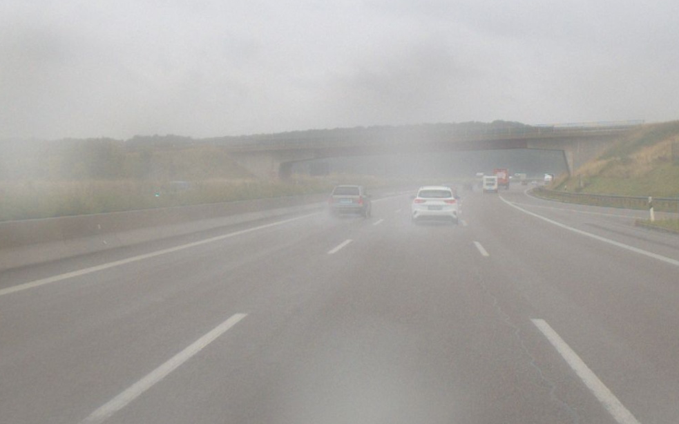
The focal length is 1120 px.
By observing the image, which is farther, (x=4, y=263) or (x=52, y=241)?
(x=52, y=241)

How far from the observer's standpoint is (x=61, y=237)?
2243 cm

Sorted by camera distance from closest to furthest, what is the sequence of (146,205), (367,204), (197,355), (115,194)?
(197,355) → (115,194) → (146,205) → (367,204)

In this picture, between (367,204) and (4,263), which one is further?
(367,204)

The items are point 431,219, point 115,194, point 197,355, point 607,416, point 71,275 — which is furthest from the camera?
point 431,219

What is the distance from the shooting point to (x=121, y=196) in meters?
27.9

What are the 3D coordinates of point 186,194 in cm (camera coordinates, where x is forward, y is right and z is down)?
(3646, -488, -55)

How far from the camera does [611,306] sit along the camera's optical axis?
14176mm

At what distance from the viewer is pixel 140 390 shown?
27.6 feet

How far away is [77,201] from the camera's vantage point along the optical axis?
25038 millimetres

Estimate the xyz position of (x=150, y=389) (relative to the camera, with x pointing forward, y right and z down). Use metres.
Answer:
(8.53, -1.40, 1.26)

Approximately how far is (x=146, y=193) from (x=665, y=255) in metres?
14.6

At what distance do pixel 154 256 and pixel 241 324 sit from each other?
36.9 ft

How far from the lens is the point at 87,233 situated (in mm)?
23774

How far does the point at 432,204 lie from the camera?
40886 mm

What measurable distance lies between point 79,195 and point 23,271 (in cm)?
624

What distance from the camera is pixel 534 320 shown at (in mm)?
12687

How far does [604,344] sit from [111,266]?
40.9 ft

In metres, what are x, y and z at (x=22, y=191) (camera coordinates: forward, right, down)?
(22.64, -6.21, -0.39)

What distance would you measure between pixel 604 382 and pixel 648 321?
4537mm

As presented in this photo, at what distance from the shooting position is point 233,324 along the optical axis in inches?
484

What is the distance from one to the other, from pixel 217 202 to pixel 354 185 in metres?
10.2

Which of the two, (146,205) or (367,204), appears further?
(367,204)
